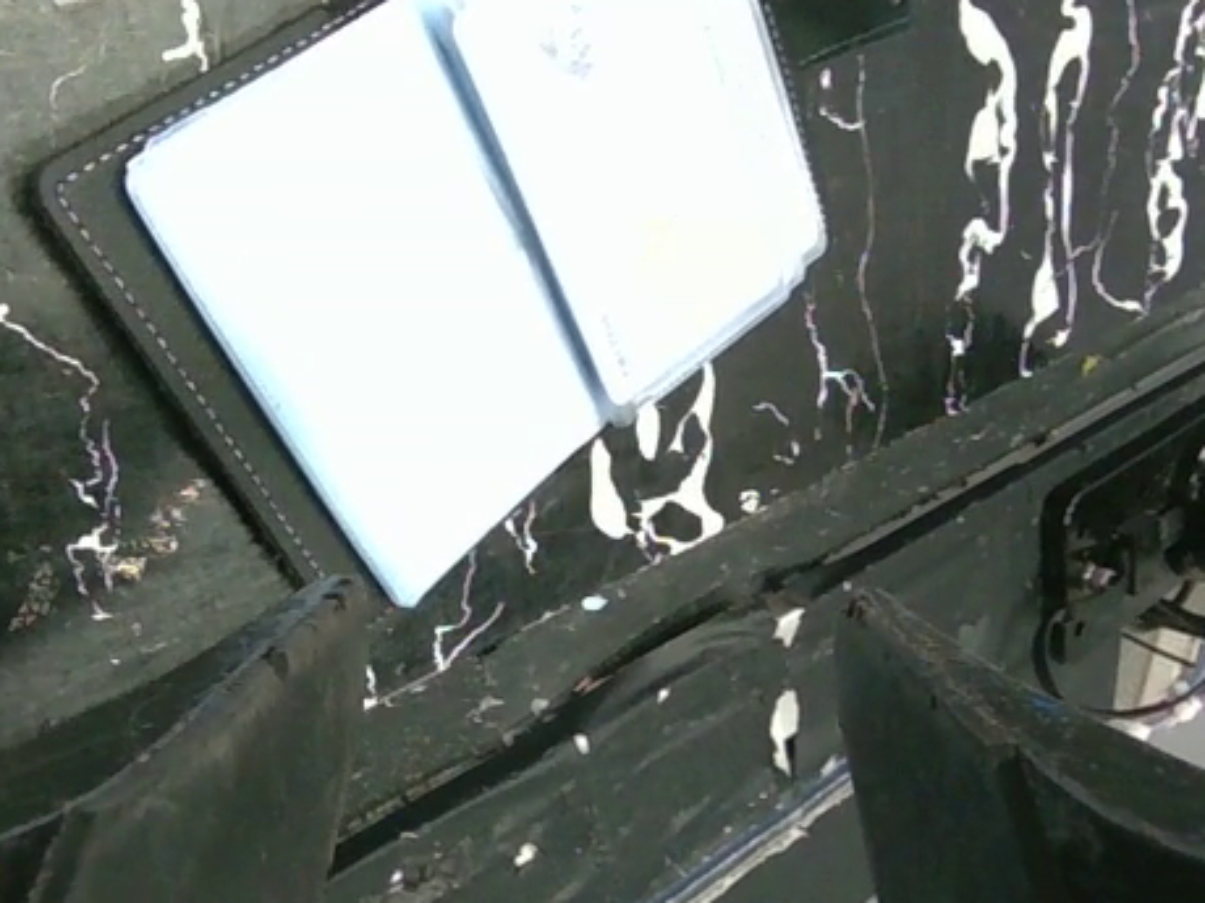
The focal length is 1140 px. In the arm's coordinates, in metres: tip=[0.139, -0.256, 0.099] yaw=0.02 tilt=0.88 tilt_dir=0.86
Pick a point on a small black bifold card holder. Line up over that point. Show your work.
Small black bifold card holder: pixel (839, 6)
Spot straight below the gripper: (339, 486)
Offset right in the image ≈ 0.125 m
Offset up in the image ≈ 0.092 m
Image right, in the arm's axes = (cos(yaw), sin(yaw)) = (cos(0.02), sin(0.02)) = (1.000, 0.020)
Image up, in the arm's axes = (-sin(yaw), cos(yaw)) = (-0.020, 1.000)
Move = offset right × image right + offset up × image up = 0.125 × (1.000, 0.020) + 0.092 × (-0.020, 1.000) = (0.123, 0.095) m
New position = tip + move = (0.139, -0.256) + (0.123, 0.095) = (0.262, -0.161) m
Length of the move = √(0.123² + 0.095²) = 0.155 m
Already lined up (within 0.02 m)? 0.155 ≥ 0.02, so no
